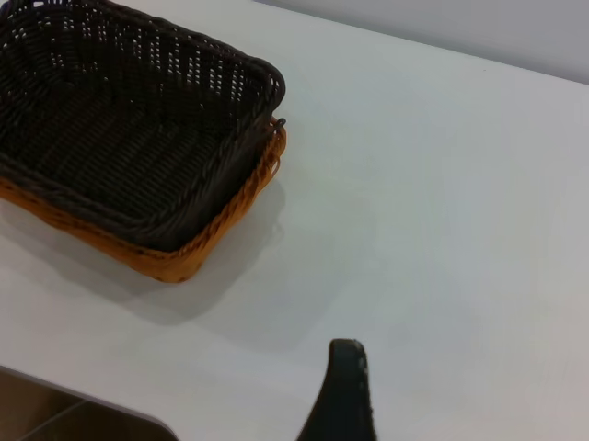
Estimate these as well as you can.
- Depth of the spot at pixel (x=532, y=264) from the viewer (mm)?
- 540 millimeters
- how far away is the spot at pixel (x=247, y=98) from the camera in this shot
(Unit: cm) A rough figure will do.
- 52 centimeters
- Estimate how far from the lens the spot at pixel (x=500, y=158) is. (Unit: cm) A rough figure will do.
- 61 centimeters
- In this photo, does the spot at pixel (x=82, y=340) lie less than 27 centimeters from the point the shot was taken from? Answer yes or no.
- no
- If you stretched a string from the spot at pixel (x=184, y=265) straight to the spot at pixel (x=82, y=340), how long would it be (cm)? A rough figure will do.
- 11 centimeters
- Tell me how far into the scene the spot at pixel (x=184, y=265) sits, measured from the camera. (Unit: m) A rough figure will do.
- 0.46 meters
